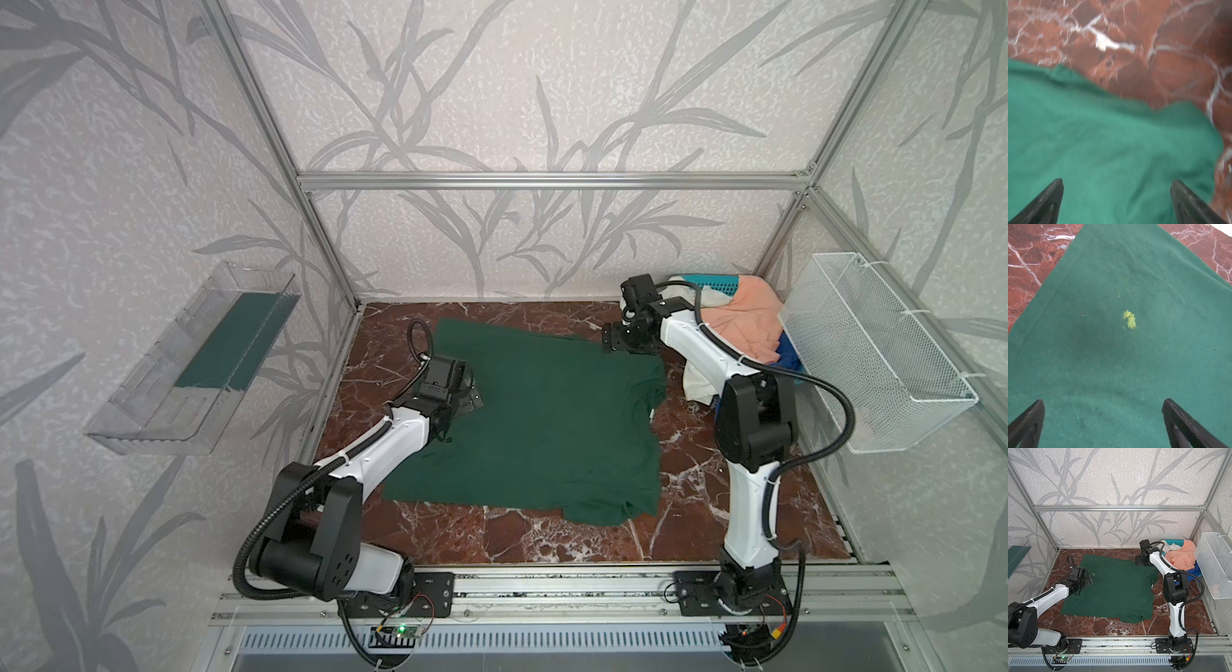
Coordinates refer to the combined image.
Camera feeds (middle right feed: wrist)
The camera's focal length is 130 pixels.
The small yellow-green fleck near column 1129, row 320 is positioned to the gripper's right.
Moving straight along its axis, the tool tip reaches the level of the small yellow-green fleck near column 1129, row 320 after 13.1 cm.
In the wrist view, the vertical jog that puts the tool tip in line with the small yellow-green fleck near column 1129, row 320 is 1.7 cm up.
